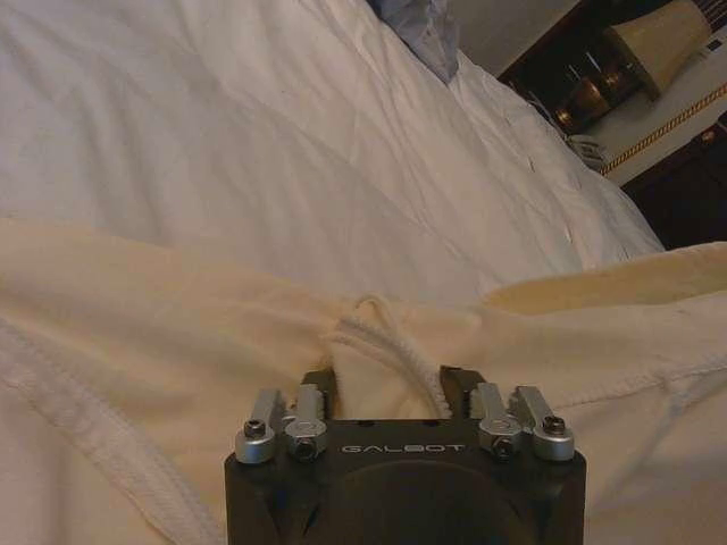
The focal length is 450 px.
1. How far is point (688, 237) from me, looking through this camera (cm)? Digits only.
183.8
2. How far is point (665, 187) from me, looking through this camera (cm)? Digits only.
201.2
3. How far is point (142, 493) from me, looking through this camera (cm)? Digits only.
16.5
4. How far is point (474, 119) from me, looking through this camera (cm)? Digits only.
102.0
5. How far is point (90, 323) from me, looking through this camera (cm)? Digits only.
19.3
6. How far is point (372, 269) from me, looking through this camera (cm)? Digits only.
38.2
